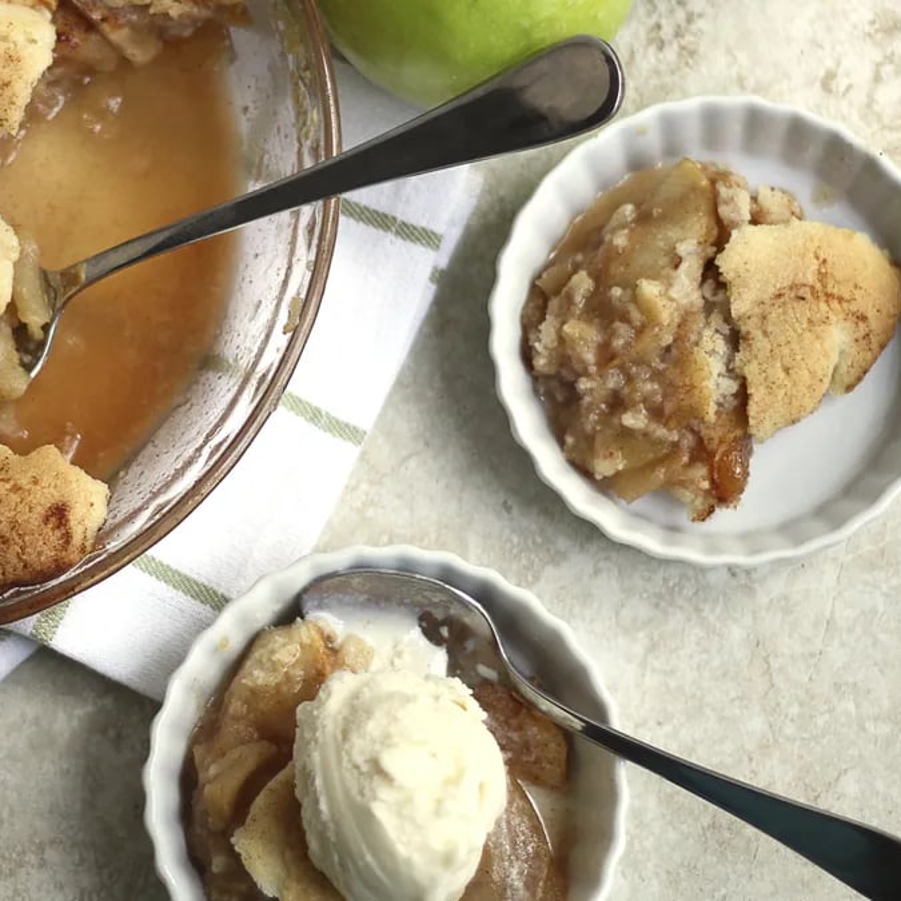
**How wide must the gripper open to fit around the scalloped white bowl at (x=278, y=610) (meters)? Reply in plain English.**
It measures about 0.117 m.

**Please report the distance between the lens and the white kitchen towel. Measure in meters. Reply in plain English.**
It's roughly 0.523 m from the lens.

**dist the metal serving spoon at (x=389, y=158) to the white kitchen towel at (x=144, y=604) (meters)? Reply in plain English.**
The distance is about 0.141 m.

